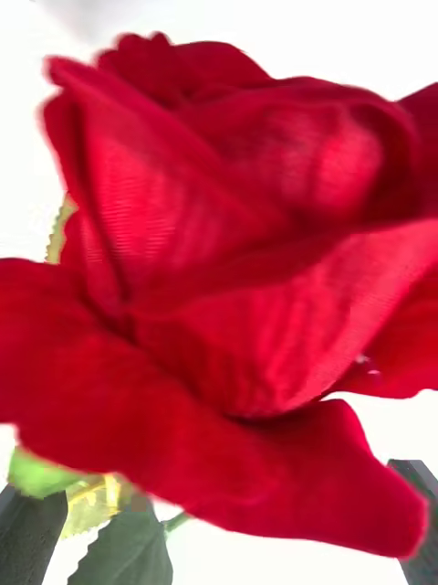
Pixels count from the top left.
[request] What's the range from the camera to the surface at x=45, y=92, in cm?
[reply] 8.9 cm
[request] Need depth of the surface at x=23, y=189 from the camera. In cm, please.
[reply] 9.4 cm
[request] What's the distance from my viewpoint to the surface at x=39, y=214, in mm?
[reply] 96 mm
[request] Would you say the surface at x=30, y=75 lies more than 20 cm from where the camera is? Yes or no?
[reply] no
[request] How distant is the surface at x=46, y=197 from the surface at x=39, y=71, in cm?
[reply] 3.0 cm
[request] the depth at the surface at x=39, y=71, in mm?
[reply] 88 mm
